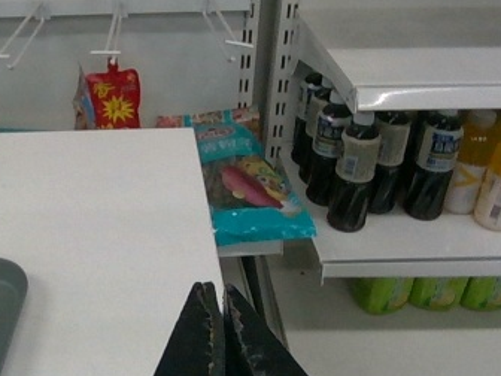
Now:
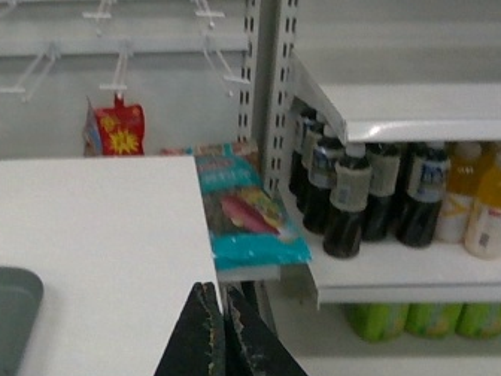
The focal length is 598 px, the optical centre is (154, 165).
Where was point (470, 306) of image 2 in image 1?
[476, 279]
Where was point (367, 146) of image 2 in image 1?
[376, 114]
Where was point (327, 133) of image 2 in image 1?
[333, 100]
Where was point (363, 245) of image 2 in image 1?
[369, 217]
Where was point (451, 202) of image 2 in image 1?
[462, 172]
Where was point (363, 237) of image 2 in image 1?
[369, 209]
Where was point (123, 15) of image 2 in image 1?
out of view
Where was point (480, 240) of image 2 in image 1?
[492, 212]
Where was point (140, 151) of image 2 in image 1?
[136, 118]
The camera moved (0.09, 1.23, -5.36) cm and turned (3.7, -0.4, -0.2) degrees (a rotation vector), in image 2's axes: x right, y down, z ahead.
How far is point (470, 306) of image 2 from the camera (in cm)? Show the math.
Match in image 1: (476, 279)
Lens distortion: small
Corrected for the turn = (476, 279) rotated by (-3.7, 0.4, 0.2) degrees = (486, 321)
Shift in x = 486 - 470 = 16 px
Pixels from centre = 486 - 154 = 332 px
Depth = (focal length * move right - pixels from centre * move ahead) / shift = (598 * 0.09 - 332 * (-5.36)) / 16 = (53.82 - (-1779.52)) / 16 = 1833.34 / 16 = 114.6 cm
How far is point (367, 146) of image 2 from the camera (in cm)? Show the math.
Match in image 1: (376, 114)
Lens distortion: small
Corrected for the turn = (376, 114) rotated by (-3.7, 0.4, 0.2) degrees = (380, 153)
Shift in x = 380 - 367 = 13 px
Pixels from centre = 380 - 154 = 226 px
Depth = (focal length * move right - pixels from centre * move ahead) / shift = (598 * 0.09 - 226 * (-5.36)) / 13 = (53.82 - (-1211.36)) / 13 = 1265.18 / 13 = 97.3 cm
